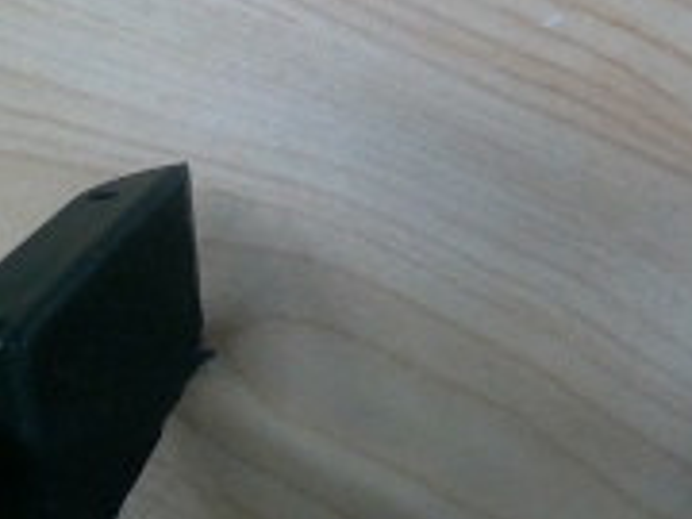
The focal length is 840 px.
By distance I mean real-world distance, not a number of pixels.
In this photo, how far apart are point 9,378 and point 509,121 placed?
0.241 feet

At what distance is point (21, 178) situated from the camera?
120 mm

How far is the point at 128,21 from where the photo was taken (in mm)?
128

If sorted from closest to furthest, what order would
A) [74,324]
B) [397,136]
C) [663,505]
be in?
[74,324], [663,505], [397,136]

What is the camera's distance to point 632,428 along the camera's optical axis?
0.321ft

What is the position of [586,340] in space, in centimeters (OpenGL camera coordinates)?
(3.0, -1.0, -10.2)

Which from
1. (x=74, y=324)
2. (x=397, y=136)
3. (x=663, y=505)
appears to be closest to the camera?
(x=74, y=324)

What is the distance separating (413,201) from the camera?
0.366 feet

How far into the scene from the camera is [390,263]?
10.9 centimetres

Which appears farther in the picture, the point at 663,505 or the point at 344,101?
the point at 344,101

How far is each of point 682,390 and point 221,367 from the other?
5.6cm

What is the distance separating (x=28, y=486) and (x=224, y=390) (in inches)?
1.50

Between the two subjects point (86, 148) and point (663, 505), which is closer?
point (663, 505)

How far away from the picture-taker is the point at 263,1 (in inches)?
4.97

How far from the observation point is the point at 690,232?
0.105m

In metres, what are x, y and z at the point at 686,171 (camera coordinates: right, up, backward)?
(0.046, 0.012, -0.108)

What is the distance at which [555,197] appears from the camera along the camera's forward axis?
10.9 cm

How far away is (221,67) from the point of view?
0.123 meters

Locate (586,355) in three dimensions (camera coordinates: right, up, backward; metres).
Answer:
(0.030, -0.012, -0.101)

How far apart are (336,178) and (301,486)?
0.130ft

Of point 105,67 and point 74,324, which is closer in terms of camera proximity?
point 74,324

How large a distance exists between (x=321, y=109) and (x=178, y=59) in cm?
2.3
